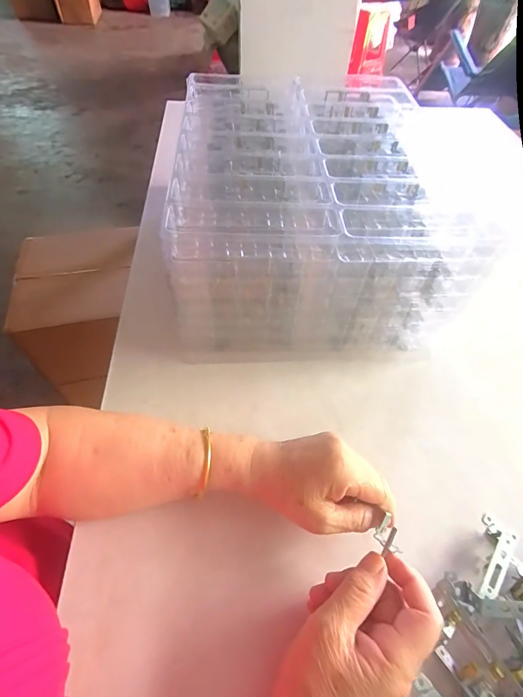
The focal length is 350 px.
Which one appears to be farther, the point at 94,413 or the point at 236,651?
the point at 94,413

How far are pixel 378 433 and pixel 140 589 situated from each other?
0.292 meters

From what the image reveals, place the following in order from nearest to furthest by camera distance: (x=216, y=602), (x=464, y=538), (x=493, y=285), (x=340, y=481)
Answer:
(x=340, y=481) < (x=216, y=602) < (x=464, y=538) < (x=493, y=285)

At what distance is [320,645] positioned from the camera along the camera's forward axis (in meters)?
0.234

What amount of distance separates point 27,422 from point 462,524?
42.9 cm

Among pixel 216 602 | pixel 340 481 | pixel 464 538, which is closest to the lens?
pixel 340 481

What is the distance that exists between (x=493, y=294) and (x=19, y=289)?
1.090m

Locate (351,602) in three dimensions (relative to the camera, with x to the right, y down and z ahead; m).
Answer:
(0.065, 0.182, 0.249)

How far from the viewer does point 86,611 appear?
30.5 centimetres

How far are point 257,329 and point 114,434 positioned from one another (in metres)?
0.200

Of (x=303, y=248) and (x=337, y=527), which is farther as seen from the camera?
(x=303, y=248)

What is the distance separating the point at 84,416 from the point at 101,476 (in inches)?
2.32

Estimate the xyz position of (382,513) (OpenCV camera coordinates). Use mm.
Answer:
(105, 142, 299)

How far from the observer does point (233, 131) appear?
0.470 m

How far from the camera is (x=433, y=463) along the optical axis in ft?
1.287

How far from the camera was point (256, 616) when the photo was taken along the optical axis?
307 millimetres

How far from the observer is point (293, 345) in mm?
439

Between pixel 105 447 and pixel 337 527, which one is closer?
pixel 337 527

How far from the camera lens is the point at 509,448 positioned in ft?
1.339

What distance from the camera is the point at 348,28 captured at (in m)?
1.627

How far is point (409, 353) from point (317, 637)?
0.346 meters

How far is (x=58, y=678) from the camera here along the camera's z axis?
7.91 inches

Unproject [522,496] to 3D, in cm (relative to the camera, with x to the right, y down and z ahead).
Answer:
(28.0, 15.9, 37.3)
